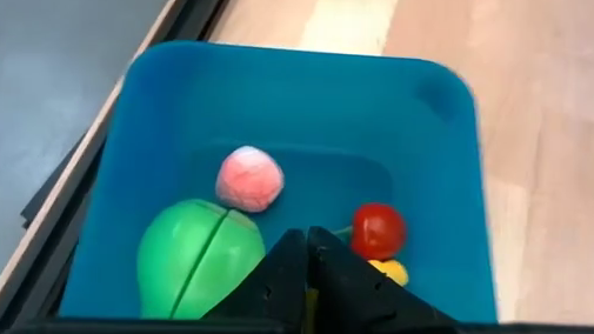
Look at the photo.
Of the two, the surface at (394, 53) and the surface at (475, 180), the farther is the surface at (394, 53).
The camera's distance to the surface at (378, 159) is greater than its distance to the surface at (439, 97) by 5.2cm.
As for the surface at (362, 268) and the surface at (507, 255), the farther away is the surface at (507, 255).
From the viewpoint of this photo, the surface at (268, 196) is 17.5cm away.
